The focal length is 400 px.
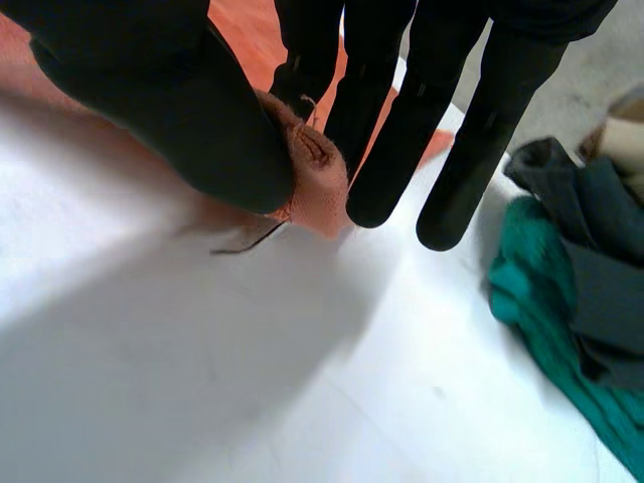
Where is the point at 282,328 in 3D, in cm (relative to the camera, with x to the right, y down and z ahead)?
(-1.5, 3.6, 16.0)

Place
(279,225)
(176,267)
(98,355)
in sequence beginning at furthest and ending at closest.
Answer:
(279,225) → (176,267) → (98,355)

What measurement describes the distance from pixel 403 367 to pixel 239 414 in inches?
3.29

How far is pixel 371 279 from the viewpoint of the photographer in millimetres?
211

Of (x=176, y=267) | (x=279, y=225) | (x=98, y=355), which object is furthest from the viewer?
(x=279, y=225)

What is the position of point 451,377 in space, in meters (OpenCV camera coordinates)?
(0.066, 0.069, 0.196)

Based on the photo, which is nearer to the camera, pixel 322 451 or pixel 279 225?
pixel 322 451

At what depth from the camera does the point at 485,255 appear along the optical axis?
303 millimetres

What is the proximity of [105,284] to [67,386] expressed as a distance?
35mm

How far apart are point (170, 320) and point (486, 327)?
0.614ft

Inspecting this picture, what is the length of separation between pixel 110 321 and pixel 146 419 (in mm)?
33

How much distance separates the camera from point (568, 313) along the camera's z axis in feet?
0.74

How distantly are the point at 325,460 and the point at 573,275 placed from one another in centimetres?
17.5

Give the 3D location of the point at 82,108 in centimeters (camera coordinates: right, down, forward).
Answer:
(-10.6, -5.8, 17.6)

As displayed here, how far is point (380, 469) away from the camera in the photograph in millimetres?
144

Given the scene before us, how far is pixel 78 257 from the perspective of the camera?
13.3 cm

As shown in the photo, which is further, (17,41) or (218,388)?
(17,41)

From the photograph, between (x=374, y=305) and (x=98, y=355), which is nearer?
(x=98, y=355)

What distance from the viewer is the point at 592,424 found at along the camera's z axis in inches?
9.23

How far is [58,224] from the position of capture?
13.6cm

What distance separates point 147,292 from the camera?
0.14 m

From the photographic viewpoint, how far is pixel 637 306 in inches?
7.52
